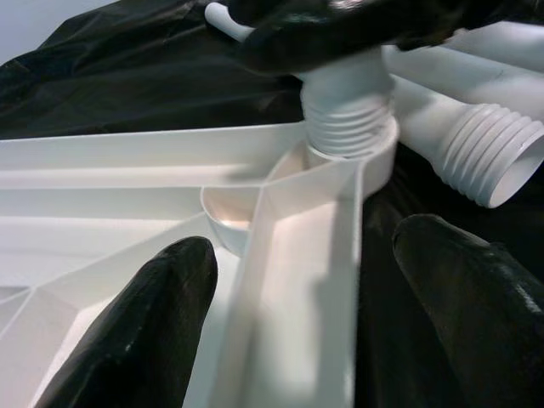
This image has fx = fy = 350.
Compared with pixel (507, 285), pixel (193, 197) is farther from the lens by 14 centimeters.
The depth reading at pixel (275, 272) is 17 centimeters.
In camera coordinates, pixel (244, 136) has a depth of 22 centimeters.
